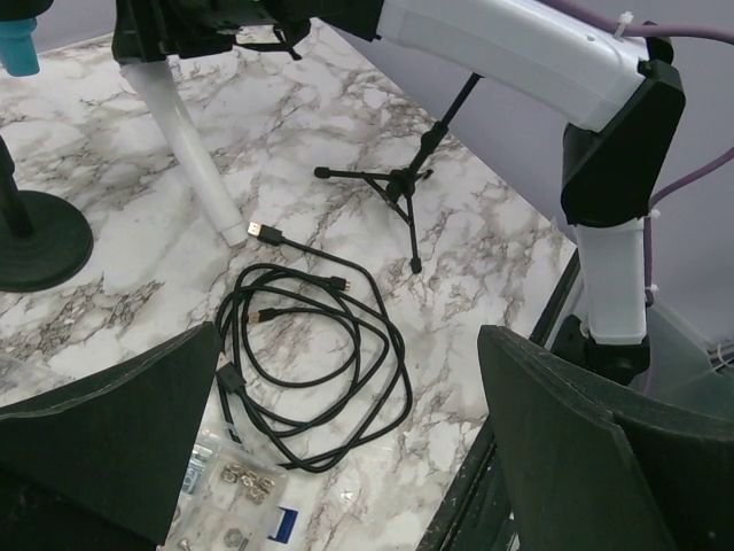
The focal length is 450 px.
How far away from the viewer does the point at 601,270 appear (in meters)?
0.430

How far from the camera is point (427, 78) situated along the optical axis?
80.5 centimetres

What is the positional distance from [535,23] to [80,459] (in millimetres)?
333

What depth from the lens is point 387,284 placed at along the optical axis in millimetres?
588

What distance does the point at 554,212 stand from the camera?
0.823 m

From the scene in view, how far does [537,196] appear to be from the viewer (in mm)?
821

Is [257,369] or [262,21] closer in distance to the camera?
[262,21]

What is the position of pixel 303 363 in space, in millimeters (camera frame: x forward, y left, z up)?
(492, 73, -90)

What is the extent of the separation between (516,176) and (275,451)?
2.086 ft

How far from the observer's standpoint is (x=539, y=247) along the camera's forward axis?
0.750m

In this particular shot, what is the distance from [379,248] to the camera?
2.005ft

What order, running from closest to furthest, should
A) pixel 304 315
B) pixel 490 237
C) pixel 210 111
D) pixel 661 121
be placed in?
pixel 661 121
pixel 304 315
pixel 210 111
pixel 490 237

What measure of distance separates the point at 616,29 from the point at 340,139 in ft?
1.420

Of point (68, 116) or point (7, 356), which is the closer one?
point (7, 356)

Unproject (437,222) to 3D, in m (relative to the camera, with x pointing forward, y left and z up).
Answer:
(0.680, -0.102, 0.089)

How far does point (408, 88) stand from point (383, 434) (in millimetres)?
631

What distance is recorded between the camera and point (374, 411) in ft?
1.603
